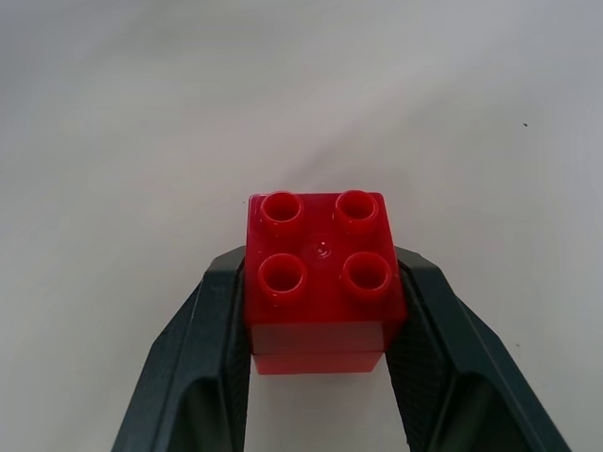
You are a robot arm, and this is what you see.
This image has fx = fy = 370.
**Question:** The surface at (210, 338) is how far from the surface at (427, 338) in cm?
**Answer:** 4 centimetres.

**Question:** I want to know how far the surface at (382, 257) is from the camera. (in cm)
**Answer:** 7 centimetres.

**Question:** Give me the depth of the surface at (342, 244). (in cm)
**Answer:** 8 centimetres.

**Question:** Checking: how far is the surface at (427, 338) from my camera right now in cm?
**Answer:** 6 centimetres.

